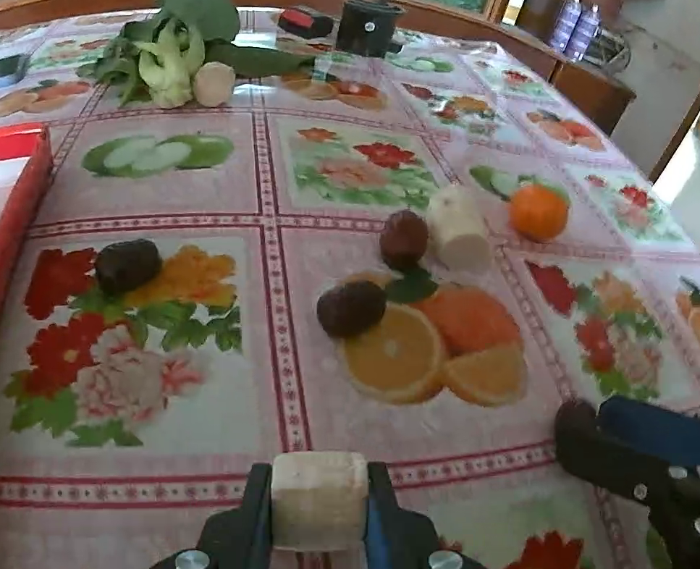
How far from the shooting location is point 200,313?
0.158 m

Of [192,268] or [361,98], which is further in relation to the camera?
[361,98]

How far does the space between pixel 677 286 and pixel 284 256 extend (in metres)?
0.276

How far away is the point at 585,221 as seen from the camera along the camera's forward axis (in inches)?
11.33

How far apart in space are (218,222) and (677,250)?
1.118 feet

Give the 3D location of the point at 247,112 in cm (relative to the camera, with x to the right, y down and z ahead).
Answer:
(-6.5, -11.7, 27.7)

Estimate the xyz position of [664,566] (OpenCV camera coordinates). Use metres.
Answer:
(0.138, 0.109, 0.124)

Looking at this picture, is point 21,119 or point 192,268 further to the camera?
point 21,119

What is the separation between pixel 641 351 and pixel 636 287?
0.058 meters

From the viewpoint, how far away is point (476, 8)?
3.867 feet

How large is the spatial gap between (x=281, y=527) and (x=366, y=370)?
0.074m

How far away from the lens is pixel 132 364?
13.6 cm

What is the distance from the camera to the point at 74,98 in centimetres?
26.6

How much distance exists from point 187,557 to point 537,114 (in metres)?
0.478

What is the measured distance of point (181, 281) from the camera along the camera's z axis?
0.166 meters

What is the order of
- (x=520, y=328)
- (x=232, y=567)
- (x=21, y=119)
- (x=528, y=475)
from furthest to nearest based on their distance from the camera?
(x=21, y=119)
(x=520, y=328)
(x=528, y=475)
(x=232, y=567)

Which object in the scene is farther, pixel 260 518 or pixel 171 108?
pixel 171 108

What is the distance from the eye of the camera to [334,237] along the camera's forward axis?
204mm

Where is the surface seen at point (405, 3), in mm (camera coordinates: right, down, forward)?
(169, -804, 1077)

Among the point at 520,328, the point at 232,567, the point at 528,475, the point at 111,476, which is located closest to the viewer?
the point at 232,567

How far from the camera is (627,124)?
1.323 m

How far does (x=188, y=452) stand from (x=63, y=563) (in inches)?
2.07

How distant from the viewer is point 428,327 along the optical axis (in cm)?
18.0
